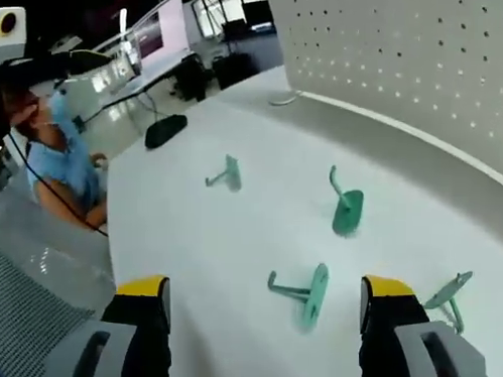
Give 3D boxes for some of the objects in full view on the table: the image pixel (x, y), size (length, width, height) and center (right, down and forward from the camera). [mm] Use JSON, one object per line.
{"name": "green metal hook", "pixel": [312, 297], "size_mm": [45, 42, 19], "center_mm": [27, 74, 129]}
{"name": "green metal hook", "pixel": [348, 214], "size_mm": [39, 29, 16], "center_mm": [80, 19, 164]}

